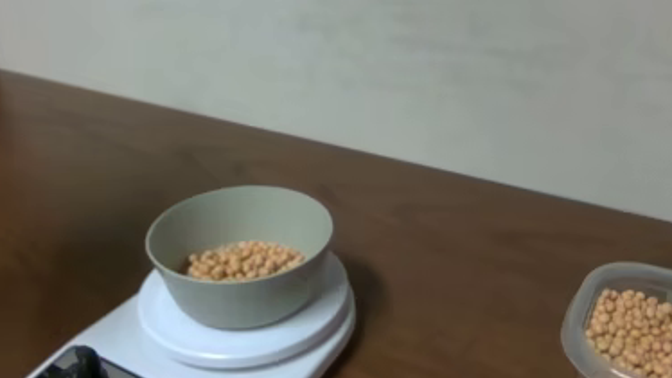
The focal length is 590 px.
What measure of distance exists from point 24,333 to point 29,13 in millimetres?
674

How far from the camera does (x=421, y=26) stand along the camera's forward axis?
611 mm

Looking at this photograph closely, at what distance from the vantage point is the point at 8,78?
99.3 centimetres

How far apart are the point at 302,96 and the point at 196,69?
0.556 ft

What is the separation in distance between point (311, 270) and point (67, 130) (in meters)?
0.548

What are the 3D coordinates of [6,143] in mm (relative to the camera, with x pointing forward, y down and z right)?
(753, -57, -403)

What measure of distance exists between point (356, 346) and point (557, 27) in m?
0.357

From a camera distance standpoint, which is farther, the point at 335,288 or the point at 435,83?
the point at 435,83

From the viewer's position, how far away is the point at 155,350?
1.247 ft

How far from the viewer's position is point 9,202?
0.613m

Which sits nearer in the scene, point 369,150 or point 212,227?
point 212,227

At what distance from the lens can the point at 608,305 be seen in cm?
34.2

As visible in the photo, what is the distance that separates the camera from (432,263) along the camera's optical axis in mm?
496

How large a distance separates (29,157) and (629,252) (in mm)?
662

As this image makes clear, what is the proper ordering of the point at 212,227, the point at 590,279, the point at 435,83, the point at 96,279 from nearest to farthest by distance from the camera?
1. the point at 590,279
2. the point at 212,227
3. the point at 96,279
4. the point at 435,83

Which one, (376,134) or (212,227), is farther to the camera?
(376,134)

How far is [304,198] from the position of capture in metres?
0.425

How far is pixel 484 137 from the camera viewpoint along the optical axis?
2.049ft

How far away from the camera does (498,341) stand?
410 millimetres

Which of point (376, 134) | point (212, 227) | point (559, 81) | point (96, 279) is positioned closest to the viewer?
point (212, 227)

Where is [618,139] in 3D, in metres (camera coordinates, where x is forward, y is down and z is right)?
(0.552, -0.049, 0.280)

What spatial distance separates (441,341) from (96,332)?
0.768 ft

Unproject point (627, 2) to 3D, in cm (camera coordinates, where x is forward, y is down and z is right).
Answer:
(50.3, -16.8, 26.5)
